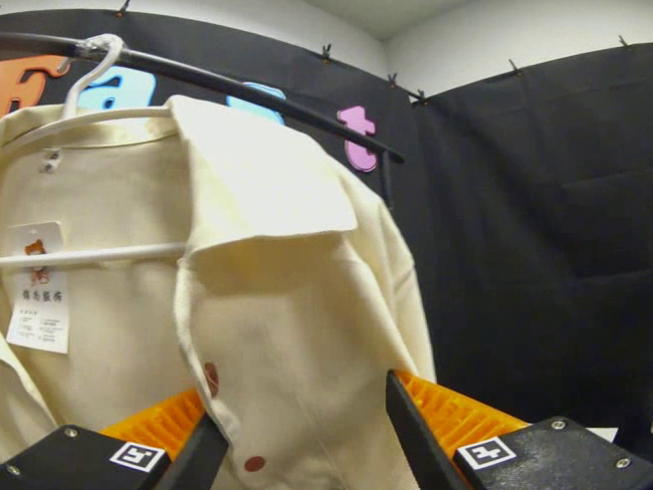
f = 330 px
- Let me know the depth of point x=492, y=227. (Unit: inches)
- 51.0in
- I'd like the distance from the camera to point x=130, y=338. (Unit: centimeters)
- 15.8cm
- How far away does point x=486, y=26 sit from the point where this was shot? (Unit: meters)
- 1.487m
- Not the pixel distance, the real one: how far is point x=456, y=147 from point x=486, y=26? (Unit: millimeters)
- 1255mm
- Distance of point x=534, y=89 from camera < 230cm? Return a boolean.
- true
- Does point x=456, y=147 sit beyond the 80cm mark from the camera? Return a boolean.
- true
